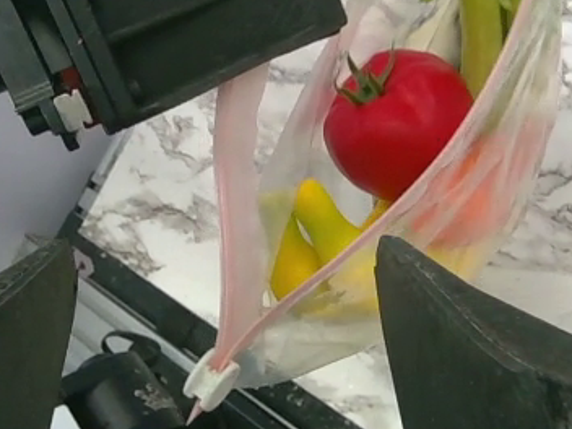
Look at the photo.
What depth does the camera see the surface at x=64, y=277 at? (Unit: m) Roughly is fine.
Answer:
Approximately 0.14 m.
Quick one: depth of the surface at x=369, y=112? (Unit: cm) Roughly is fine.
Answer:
Approximately 31 cm.
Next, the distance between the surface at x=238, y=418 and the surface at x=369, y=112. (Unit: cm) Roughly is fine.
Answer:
Approximately 29 cm.
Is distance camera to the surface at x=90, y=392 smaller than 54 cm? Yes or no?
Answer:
Yes.
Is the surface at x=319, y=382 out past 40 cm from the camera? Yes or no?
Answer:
Yes.
